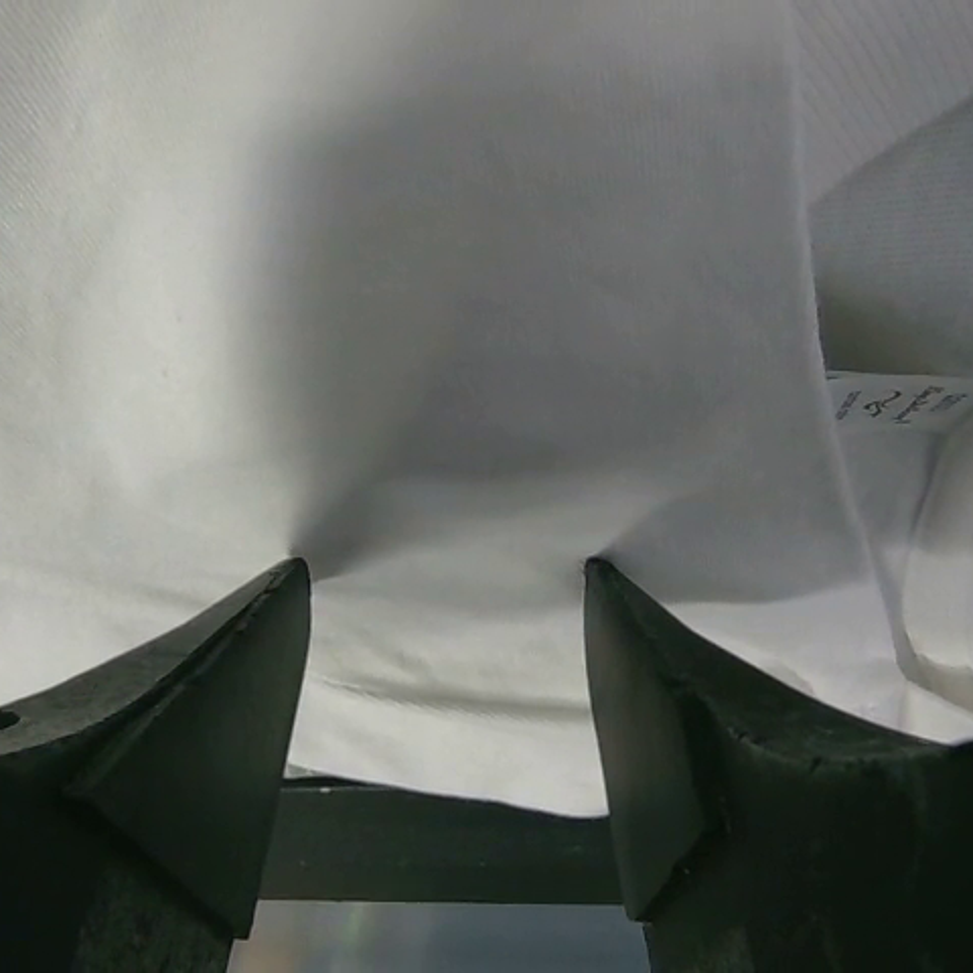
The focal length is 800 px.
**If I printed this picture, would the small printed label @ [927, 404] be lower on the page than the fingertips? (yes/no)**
No

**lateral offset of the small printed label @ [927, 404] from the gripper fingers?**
Right 6.9 cm

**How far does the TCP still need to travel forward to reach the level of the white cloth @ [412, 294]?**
0.9 cm

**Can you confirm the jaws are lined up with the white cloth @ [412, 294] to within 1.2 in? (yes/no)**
No

